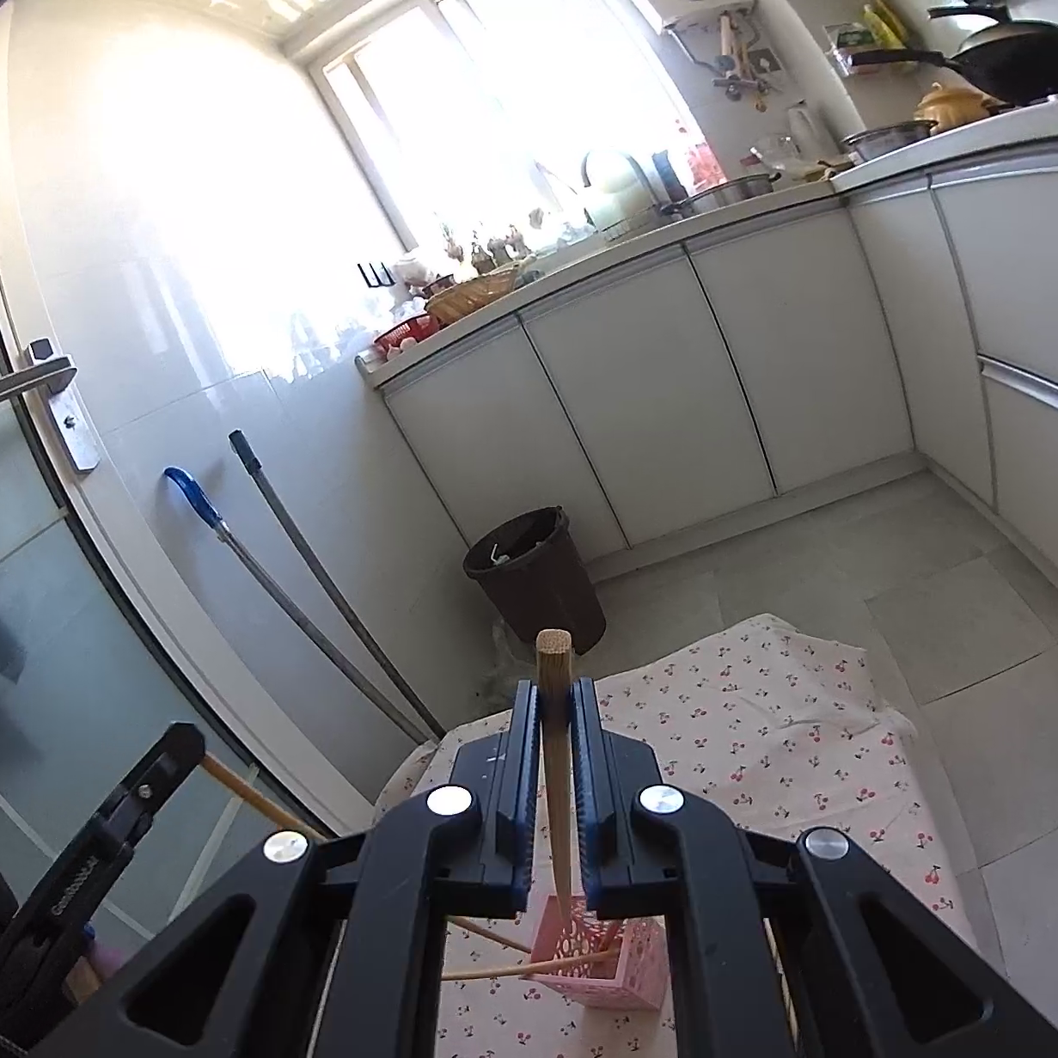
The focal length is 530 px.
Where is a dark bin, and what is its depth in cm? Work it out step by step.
Pixel: (544, 587)
Edge pixels: (494, 605), (585, 571)
Size in the image = sqrt((585 - 494)^2 + (605 - 571)^2) = 97 px
Physical size ≈ 21.9 cm
Distance from the camera = focal length * physical size / size in the image = 530 * 21.9 / 97 = 119.7 cm
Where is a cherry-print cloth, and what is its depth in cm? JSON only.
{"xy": [768, 719], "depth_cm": 50.4}
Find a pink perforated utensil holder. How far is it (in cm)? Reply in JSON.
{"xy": [634, 979], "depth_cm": 27.9}
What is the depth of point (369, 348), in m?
1.25
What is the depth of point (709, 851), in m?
0.07
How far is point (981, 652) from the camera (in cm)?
67.6
